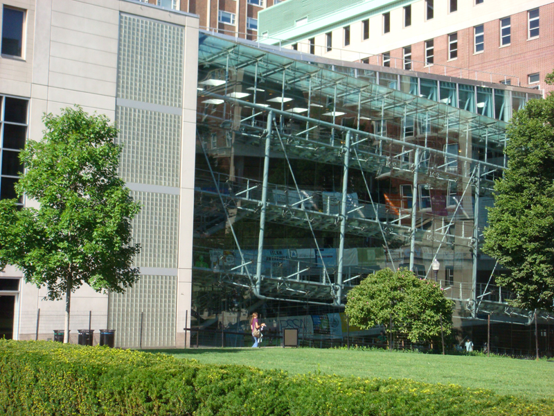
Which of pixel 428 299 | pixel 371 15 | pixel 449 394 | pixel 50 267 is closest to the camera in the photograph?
pixel 449 394

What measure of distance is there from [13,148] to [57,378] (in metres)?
15.8

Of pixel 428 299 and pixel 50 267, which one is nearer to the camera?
pixel 50 267

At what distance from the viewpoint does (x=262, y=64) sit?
30469 millimetres

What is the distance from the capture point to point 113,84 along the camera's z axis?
25281 millimetres

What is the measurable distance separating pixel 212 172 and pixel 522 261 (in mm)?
15014

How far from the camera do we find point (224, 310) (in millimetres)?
28656

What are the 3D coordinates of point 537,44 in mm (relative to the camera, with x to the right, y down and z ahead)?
(18577, -11651, 44438)

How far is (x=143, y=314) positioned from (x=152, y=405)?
17.2 metres

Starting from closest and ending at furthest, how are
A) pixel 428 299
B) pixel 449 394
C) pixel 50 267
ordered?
pixel 449 394 → pixel 50 267 → pixel 428 299

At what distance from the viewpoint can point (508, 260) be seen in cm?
2898

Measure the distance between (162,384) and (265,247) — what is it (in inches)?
927

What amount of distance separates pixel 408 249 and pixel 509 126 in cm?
856

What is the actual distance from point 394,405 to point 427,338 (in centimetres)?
2071

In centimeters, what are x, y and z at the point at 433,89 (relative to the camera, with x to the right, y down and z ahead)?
(983, -748, 3916)

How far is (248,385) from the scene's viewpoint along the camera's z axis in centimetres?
707

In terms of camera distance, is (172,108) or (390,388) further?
(172,108)

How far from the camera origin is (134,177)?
25.3m

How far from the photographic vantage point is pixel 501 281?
29.6m

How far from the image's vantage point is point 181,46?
27.3 m

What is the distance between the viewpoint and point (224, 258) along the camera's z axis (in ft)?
93.7

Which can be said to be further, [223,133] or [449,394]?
[223,133]

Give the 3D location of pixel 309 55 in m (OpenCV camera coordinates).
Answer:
(1.90, -9.02, 36.75)
